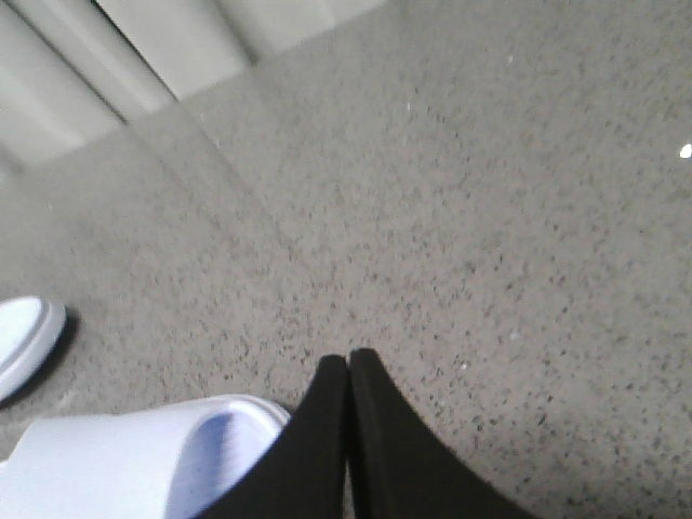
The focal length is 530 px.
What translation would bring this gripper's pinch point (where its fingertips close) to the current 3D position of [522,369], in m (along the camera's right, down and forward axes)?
(0.068, 0.016, 0.093)

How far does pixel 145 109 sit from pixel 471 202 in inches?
18.07

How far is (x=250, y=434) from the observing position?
0.225 meters

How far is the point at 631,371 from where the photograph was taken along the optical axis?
0.192 meters

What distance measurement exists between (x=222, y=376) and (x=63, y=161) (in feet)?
1.531

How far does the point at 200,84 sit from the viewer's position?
1.909ft

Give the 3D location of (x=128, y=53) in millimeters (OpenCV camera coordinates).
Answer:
(-232, -204, 559)

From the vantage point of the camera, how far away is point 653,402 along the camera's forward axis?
182mm

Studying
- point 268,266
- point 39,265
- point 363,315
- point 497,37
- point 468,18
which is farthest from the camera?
point 39,265

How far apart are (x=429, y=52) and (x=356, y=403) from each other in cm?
37.1

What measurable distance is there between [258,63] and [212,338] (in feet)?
1.180

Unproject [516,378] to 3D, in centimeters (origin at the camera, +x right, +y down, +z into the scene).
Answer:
(6.5, 5.1, 20.9)

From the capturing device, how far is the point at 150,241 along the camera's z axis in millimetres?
408

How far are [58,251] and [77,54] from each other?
229 mm

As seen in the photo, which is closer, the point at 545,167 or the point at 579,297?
the point at 579,297

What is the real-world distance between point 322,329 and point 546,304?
0.358 ft

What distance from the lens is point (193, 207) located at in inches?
16.33

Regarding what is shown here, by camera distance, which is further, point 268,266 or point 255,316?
point 268,266

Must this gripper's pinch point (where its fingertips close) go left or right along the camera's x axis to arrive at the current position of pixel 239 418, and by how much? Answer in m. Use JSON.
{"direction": "left", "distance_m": 0.048}

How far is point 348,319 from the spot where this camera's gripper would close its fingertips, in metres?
0.150

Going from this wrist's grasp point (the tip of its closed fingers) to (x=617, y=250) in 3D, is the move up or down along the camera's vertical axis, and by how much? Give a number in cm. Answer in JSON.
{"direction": "up", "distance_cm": 3.1}

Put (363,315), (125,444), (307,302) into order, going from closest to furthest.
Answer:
(125,444) → (363,315) → (307,302)

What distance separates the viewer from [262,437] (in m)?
0.217

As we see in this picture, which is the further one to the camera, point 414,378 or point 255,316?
point 255,316

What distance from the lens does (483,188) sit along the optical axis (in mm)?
285

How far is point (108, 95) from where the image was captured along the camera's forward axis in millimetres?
596

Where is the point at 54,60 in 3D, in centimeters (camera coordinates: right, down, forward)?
(-31.2, -19.9, 56.4)
